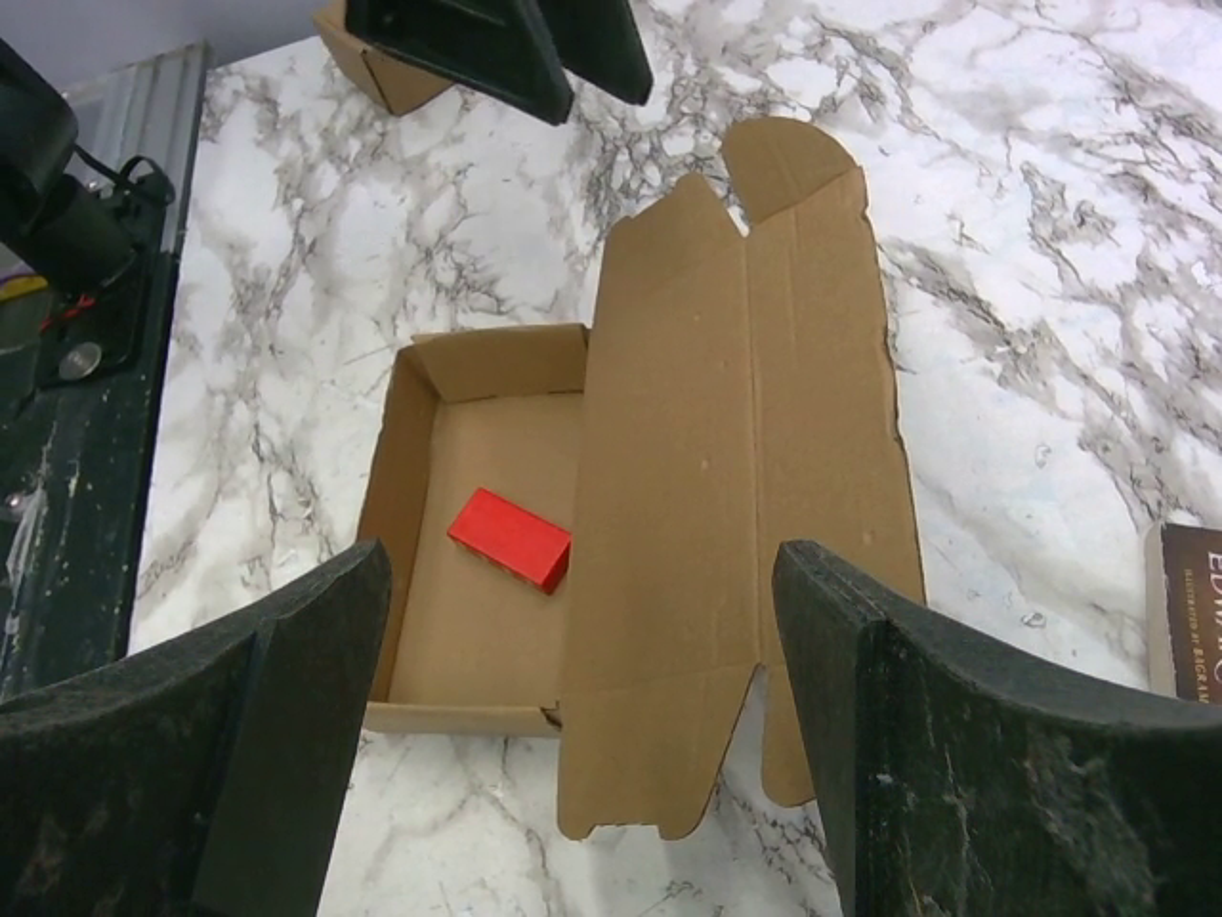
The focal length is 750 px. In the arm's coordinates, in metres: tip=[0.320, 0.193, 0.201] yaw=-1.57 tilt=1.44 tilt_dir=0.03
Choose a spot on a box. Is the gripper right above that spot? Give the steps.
Box: at (701, 430)
Where the gripper would land: (646, 692)
Gap right in the picture ≈ 0.025 m
Gap up in the picture ≈ 0.088 m
Picture right, in the arm's axes = (cos(yaw), sin(yaw)) = (cos(-1.57), sin(-1.57)) = (0.001, -1.000)
Picture up, in the arm's axes = (-sin(yaw), cos(yaw)) = (1.000, 0.001)
Move = gap right × picture right + gap up × picture up = 0.025 × (0.001, -1.000) + 0.088 × (1.000, 0.001) = (0.088, -0.025) m
Goal = tip + move = (0.320, 0.193) + (0.088, -0.025) = (0.408, 0.168) m
Length of the move = √(0.088² + (-0.025)²) = 0.091 m
Lined up (within 0.02 m)? 0.091 ≥ 0.02, so no
